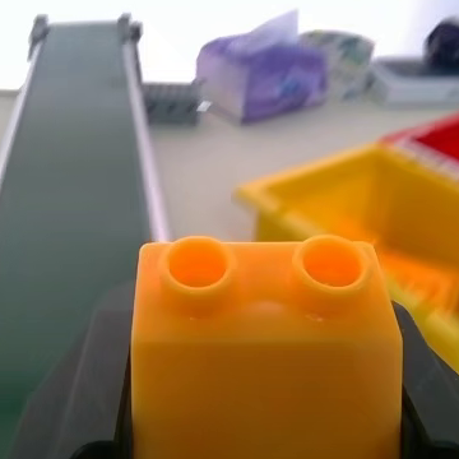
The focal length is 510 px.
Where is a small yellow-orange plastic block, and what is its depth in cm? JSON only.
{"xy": [268, 343], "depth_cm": 6.0}
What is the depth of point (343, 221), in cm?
32.7
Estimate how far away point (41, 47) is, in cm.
51.1
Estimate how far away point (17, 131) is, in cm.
34.5
